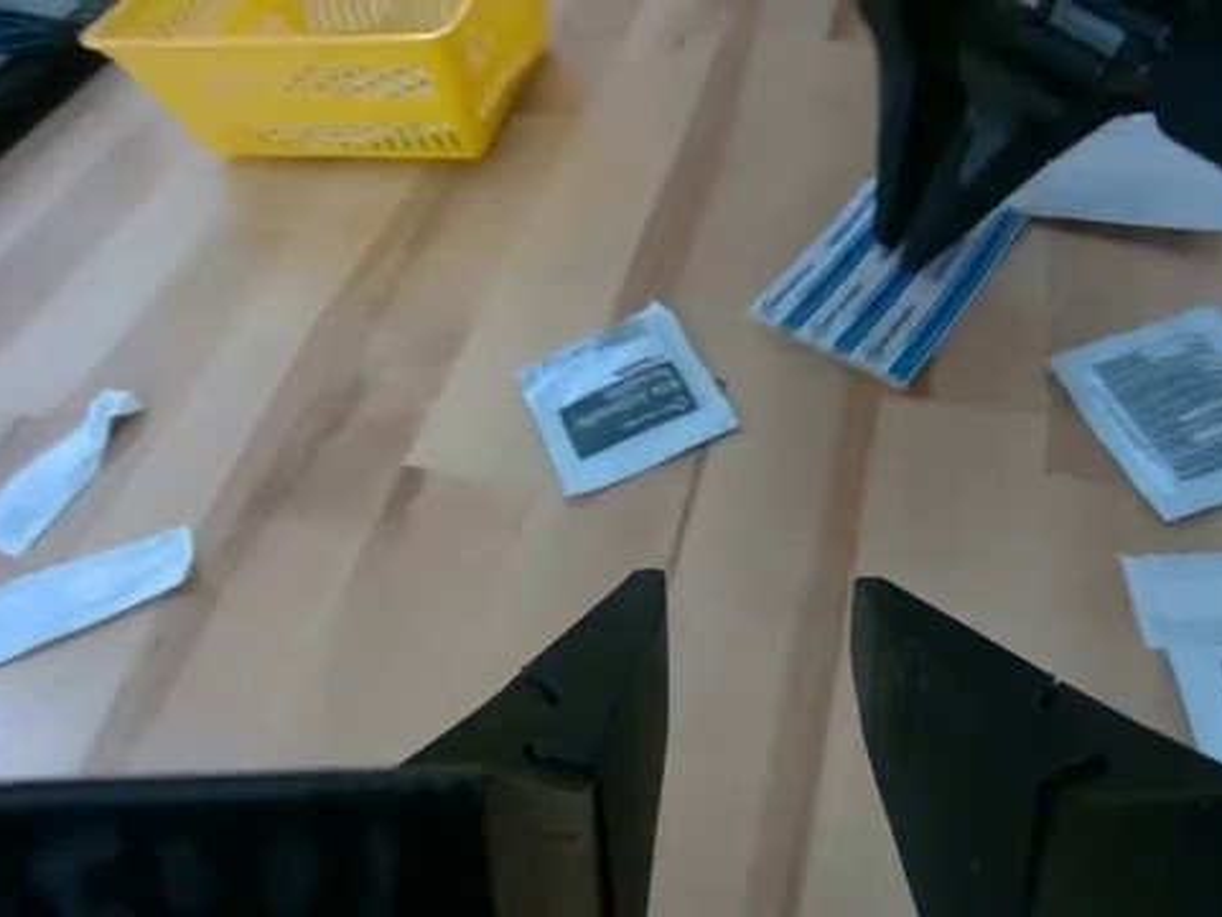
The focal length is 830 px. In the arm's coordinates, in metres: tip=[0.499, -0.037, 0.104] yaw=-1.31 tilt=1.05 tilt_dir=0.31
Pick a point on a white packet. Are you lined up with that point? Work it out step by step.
White packet: at (1202, 421)
Where the gripper would land if it went straight down: (776, 808)
Gap right in the image ~ 0.113 m
Gap up in the image ~ 0.088 m
Image right, in the arm's axes = (cos(yaw), sin(yaw)) = (cos(-1.31), sin(-1.31)) = (0.258, -0.966)
Image up, in the arm's axes = (-sin(yaw), cos(yaw)) = (0.966, 0.258)
Move = gap right * image right + gap up * image up = 0.113 * (0.258, -0.966) + 0.088 * (0.966, 0.258) = (0.114, -0.086) m
New position = tip + move = (0.499, -0.037) + (0.114, -0.086) = (0.613, -0.123) m
Length of the move = sqrt(0.114**2 + (-0.086)**2) = 0.143 m
Lined up (within 0.02 m)? 0.143 >= 0.02, so no
